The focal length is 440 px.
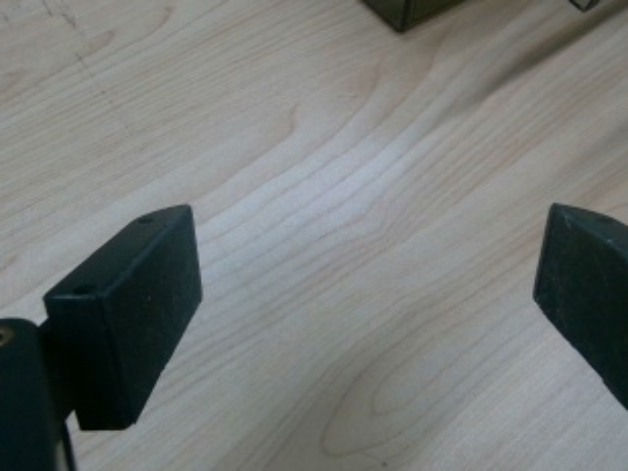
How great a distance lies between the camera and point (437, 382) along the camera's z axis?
0.154m

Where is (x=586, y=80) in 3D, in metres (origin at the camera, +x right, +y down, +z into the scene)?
(0.140, -0.080, 0.217)

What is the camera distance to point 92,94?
0.209m

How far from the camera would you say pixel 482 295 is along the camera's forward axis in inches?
6.62

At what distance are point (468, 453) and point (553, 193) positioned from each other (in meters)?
0.115

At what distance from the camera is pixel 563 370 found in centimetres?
15.6

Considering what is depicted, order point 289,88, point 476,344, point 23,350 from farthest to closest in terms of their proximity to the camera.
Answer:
point 289,88
point 476,344
point 23,350

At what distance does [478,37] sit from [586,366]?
0.171 m

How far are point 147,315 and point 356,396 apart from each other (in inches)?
3.65

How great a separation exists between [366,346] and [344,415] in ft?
0.082

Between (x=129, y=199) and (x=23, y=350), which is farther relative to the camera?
(x=129, y=199)

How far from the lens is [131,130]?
0.658 feet

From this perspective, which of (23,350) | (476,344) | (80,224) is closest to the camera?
(23,350)

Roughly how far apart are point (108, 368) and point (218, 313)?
0.304ft

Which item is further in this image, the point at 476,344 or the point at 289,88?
the point at 289,88

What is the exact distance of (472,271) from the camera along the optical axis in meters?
0.173

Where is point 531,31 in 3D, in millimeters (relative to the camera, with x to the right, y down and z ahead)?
(118, -111, 232)

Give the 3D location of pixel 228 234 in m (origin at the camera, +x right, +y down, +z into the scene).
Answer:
(-0.034, 0.000, 0.179)

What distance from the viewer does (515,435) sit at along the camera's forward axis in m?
0.146

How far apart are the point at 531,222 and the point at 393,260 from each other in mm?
63

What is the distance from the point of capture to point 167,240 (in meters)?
0.092

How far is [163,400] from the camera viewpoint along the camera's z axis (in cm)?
15.2

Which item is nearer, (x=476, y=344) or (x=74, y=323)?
(x=74, y=323)
